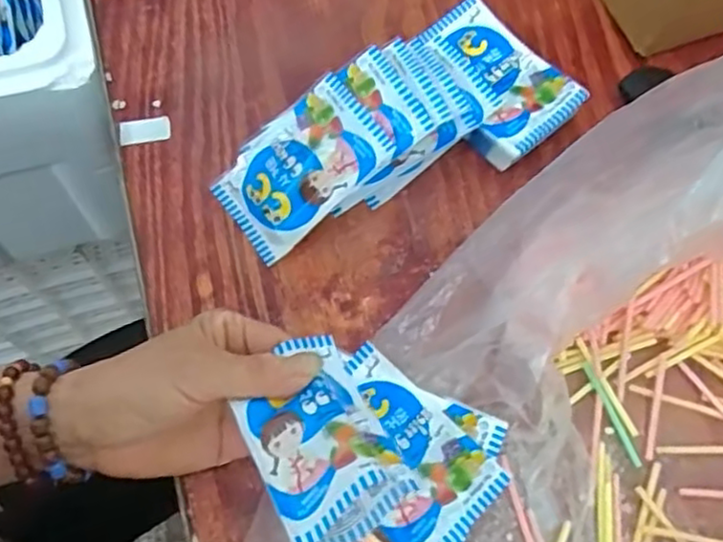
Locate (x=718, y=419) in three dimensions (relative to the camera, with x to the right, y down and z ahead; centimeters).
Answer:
(20.1, 8.3, 38.8)

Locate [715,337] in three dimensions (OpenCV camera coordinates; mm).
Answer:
(203, 38, 394)

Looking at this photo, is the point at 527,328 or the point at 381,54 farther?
the point at 381,54

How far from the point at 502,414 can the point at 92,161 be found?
35.1 centimetres

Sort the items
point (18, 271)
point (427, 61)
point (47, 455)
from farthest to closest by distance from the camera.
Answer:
1. point (18, 271)
2. point (427, 61)
3. point (47, 455)

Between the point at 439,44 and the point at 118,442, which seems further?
the point at 439,44

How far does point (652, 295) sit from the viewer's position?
0.398m

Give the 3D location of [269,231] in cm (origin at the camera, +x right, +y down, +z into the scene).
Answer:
(-5.7, -2.4, 40.9)

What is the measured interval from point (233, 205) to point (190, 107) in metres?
0.079

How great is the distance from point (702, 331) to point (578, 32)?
9.11 inches

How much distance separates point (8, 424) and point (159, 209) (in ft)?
0.530

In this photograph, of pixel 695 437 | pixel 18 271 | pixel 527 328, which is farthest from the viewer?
pixel 18 271

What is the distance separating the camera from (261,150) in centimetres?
41.5

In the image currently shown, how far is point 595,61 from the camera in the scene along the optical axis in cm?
48.4

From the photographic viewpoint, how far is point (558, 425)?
1.174 feet

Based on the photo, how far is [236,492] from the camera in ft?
1.181

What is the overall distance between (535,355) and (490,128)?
0.497 ft

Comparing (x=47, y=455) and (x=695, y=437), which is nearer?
(x=47, y=455)

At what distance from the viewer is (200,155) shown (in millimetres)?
433

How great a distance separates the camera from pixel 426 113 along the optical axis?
408 mm

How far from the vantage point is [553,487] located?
370 millimetres

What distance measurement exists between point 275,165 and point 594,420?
0.235 m

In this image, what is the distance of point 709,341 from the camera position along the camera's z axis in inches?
15.54
